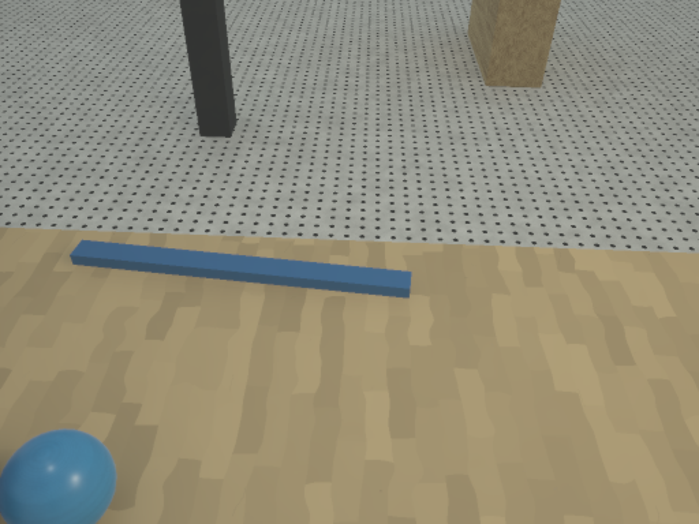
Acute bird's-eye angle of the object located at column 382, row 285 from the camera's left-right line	7°
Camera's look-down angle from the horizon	39°
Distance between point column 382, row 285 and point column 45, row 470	20.0 centimeters
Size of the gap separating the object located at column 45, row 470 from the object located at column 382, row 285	13.4 centimeters
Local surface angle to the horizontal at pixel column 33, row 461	11°
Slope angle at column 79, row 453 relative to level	35°
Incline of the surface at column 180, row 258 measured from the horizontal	1°
